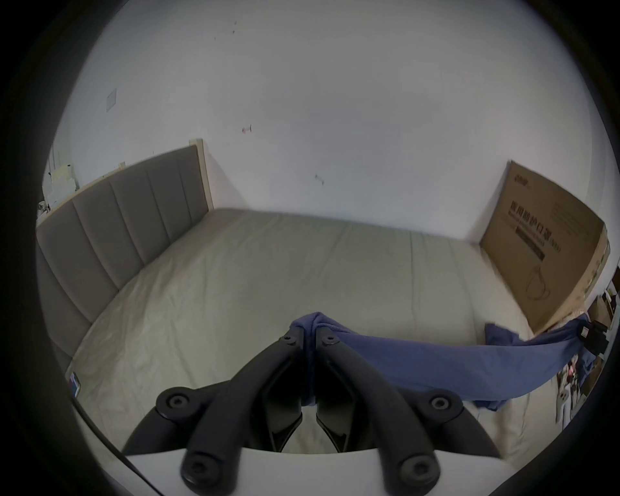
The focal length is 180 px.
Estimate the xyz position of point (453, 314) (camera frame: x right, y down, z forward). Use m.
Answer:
(0.402, 0.184, 0.390)

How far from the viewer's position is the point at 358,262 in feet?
1.853

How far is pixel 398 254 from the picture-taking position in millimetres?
607

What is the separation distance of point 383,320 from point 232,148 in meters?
0.895

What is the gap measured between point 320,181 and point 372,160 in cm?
24.0

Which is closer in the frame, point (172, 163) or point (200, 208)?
point (172, 163)

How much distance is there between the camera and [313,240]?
0.658m

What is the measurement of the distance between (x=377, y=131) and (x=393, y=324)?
0.670 m

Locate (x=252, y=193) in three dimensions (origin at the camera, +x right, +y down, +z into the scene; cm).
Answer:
(-28.6, -26.9, 84.3)

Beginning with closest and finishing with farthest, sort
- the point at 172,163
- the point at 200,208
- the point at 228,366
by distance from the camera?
the point at 228,366
the point at 172,163
the point at 200,208

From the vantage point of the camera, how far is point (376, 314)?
0.408m

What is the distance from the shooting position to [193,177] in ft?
2.347

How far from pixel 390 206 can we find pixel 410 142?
293 millimetres

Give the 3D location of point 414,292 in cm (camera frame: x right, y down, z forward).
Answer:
(30.0, 12.5, 46.3)

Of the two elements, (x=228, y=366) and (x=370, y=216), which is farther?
(x=370, y=216)

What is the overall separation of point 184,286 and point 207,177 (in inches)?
25.06

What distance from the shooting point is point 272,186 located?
0.806m

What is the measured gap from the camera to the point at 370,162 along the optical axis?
665 mm

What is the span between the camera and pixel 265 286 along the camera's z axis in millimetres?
469

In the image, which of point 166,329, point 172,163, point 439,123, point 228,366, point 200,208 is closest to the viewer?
point 228,366

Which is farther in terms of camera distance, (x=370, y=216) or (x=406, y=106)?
(x=370, y=216)

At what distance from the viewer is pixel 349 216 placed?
0.823 m

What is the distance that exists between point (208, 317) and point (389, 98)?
3.016 ft
